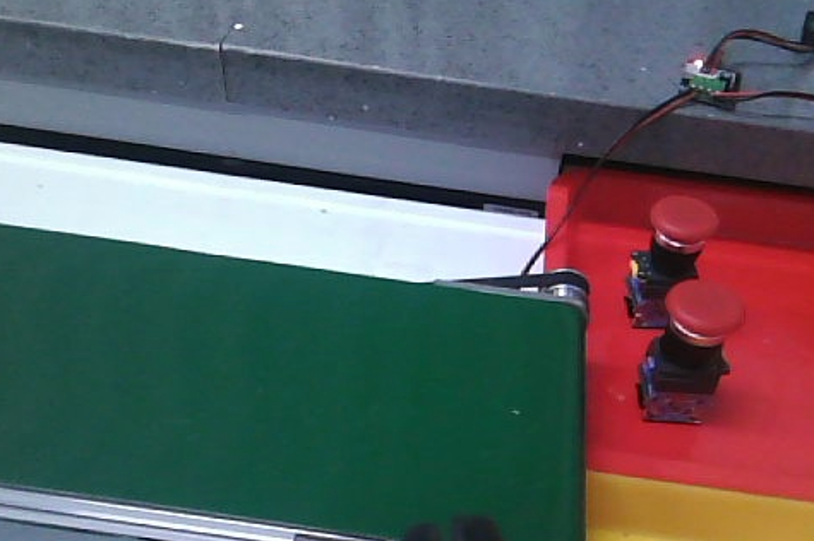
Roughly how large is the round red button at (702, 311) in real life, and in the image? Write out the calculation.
Real size: about 3.6 cm
Edges: (673, 322), (739, 299)
Apparent size = sqrt((739 - 673)^2 + (322 - 299)^2) = 70 px
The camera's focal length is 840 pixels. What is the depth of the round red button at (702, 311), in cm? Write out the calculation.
Depth = focal length * real size / apparent size = 840 * 3.6 / 70 = 43.2 cm
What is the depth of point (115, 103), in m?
0.567
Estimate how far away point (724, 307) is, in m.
0.414
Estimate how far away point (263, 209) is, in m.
0.568
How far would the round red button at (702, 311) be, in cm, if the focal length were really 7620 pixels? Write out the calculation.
Depth = focal length * real size / apparent size = 7620 * 3.6 / 70 = 391.9 cm
